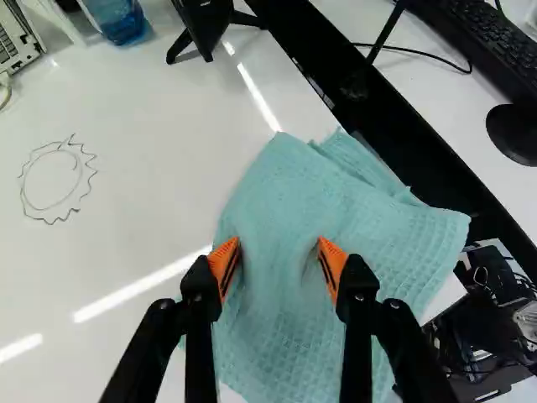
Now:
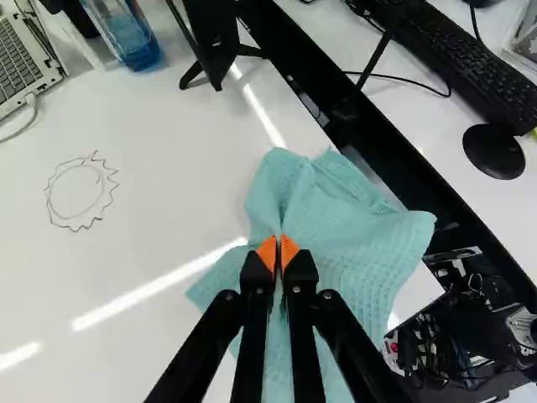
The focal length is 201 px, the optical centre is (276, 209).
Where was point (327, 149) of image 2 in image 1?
[336, 132]
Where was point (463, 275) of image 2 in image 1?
[468, 269]
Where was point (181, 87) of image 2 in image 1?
[168, 62]
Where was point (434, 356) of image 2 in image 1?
[437, 350]
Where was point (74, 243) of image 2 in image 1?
[49, 237]
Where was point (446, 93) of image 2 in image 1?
[467, 69]
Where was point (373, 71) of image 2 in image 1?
[385, 43]
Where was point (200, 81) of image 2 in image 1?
[190, 54]
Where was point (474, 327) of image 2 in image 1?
[479, 322]
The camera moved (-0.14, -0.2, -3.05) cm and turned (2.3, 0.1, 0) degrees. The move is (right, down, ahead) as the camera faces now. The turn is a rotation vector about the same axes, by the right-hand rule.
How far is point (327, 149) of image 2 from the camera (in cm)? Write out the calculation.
Match in image 1: (336, 132)
Lens distortion: small
With the camera's turn undone = (336, 132) rotated by (-2.3, -0.1, 0) degrees = (335, 141)
Shift in x = 335 - 327 = 8 px, too small to triangulate
Estimated depth ≈ 28.0 cm
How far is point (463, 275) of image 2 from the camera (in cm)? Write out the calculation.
Match in image 1: (468, 269)
Lens distortion: small
With the camera's turn undone = (468, 269) rotated by (-2.3, -0.1, 0) degrees = (470, 278)
Shift in x = 470 - 463 = 7 px, too small to triangulate
Estimated depth ≈ 76.4 cm
